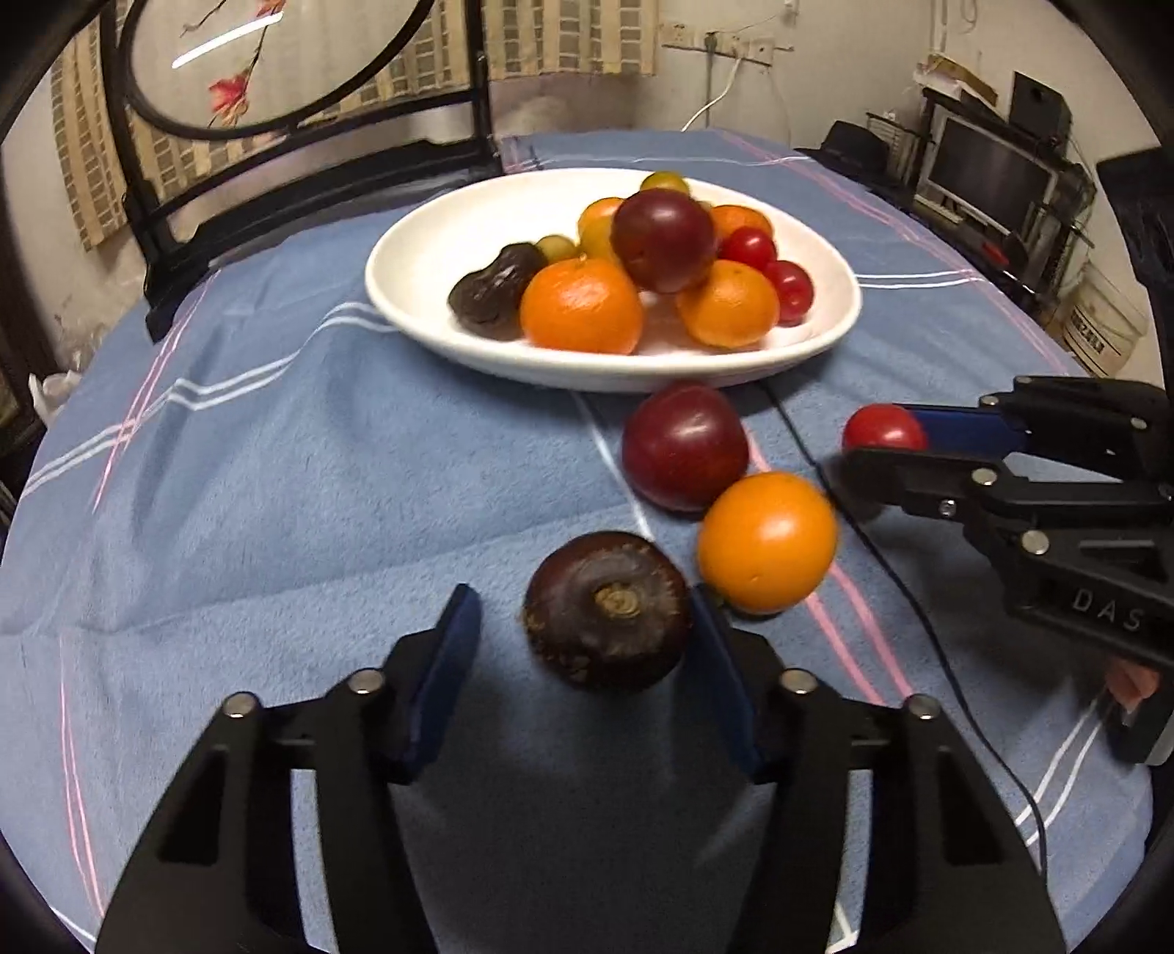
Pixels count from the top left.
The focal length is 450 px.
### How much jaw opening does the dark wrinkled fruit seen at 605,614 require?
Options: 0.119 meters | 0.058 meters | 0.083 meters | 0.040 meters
0.040 meters

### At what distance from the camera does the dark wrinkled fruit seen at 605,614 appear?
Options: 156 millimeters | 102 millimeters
102 millimeters

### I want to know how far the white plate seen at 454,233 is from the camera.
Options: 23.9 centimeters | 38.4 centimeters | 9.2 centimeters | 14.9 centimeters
23.9 centimeters

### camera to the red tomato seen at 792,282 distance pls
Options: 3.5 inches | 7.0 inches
7.0 inches

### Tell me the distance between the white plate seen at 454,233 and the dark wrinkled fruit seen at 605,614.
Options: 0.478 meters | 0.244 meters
0.244 meters

